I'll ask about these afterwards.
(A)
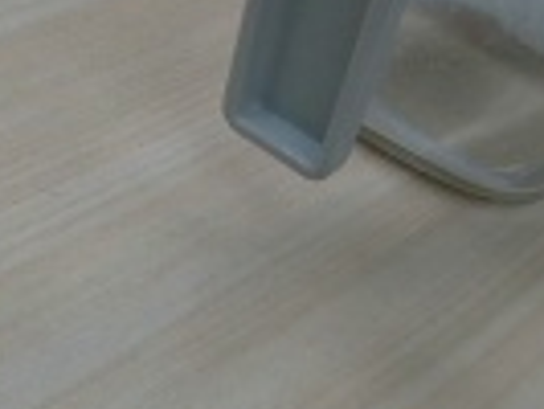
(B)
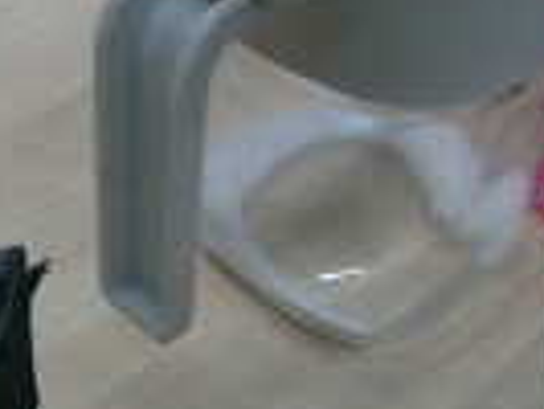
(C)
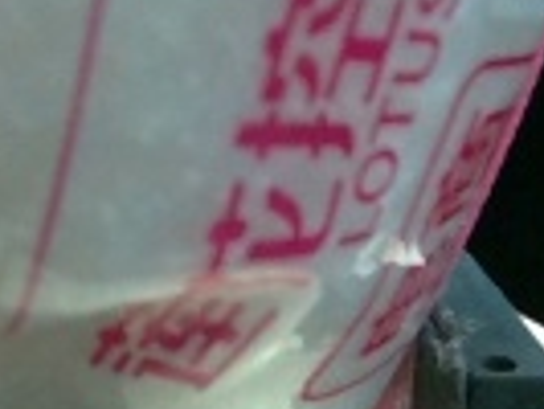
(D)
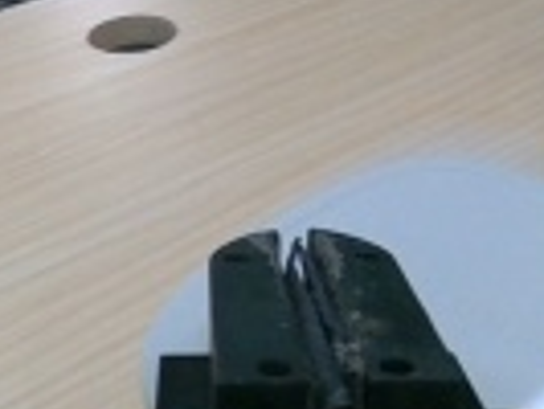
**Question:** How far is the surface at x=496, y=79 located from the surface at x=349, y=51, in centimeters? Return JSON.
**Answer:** {"value_cm": 7.7}

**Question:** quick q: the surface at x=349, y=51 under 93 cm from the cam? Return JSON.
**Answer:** {"value": true}

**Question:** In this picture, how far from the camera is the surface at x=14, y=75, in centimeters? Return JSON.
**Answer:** {"value_cm": 45.2}

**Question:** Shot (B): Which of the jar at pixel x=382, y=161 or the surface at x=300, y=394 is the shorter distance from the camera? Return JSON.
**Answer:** {"value": "surface at x=300, y=394"}

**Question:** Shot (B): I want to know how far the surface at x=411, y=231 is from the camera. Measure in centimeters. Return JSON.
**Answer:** {"value_cm": 23.6}

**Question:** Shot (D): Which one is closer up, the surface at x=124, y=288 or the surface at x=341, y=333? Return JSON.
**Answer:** {"value": "surface at x=341, y=333"}

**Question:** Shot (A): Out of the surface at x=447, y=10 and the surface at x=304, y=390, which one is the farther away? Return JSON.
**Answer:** {"value": "surface at x=447, y=10"}

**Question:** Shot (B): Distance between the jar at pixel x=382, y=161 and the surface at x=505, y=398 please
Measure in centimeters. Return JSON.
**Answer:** {"value_cm": 8.4}

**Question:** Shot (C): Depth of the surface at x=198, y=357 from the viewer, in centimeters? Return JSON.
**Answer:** {"value_cm": 6.3}

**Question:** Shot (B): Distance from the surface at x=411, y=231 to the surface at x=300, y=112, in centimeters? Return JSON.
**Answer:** {"value_cm": 5.9}

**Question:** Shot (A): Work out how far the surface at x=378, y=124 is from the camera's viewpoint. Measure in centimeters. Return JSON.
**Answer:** {"value_cm": 18.4}

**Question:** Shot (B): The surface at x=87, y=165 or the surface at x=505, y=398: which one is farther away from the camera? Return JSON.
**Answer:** {"value": "surface at x=87, y=165"}

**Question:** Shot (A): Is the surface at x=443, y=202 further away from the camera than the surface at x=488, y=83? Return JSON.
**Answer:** {"value": false}

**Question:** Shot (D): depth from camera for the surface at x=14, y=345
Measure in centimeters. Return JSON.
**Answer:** {"value_cm": 29.1}

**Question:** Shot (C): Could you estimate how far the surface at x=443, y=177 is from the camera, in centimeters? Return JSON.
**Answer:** {"value_cm": 6.5}

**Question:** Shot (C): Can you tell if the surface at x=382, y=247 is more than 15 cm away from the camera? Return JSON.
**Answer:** {"value": false}

